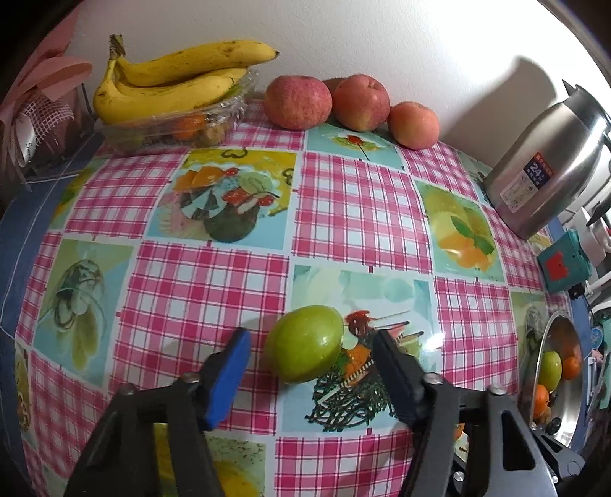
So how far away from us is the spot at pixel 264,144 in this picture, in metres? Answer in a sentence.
The z-distance from the camera to the spot at pixel 264,144 is 0.221 m.
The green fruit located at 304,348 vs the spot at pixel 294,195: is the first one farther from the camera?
no
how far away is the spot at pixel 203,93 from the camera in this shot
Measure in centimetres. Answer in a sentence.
Relative to the camera, the spot at pixel 203,93 sits at a depth of 16.2 cm.
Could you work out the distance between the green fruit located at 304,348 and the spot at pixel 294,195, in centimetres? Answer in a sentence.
Measured in 3D, the distance from the green fruit located at 304,348 to the spot at pixel 294,195 is 13.0 cm.
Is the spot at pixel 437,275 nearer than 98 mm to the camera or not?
no
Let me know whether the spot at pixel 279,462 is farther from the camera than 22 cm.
no
